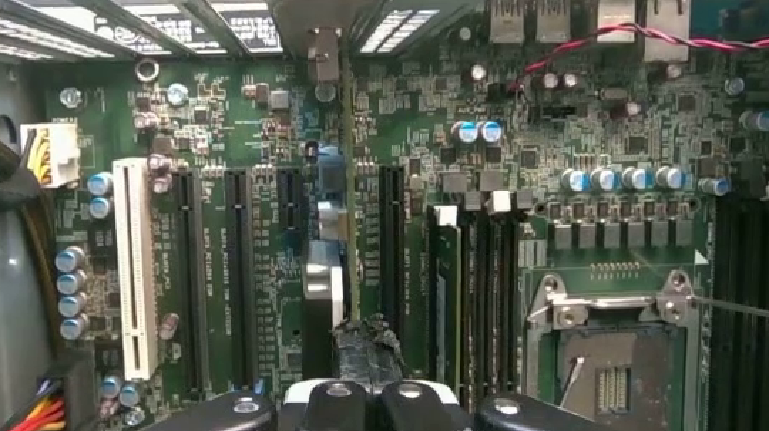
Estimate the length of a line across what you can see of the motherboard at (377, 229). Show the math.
Actual size ~ 27.4 cm
Endpoints: (57, 220), (713, 239)
Apparent size = sqrt((713 - 57)**2 + (239 - 220)**2) = 656 px
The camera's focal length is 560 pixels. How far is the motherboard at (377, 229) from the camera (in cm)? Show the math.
Depth = focal length * actual size / apparent size = 560 * 27.4 / 656 = 23.4 cm
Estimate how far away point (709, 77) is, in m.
0.231
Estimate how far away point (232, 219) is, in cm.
22.5
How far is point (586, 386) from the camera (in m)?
0.238
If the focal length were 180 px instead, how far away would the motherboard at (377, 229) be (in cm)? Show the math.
Depth = focal length * actual size / apparent size = 180 * 27.4 / 656 = 7.5 cm
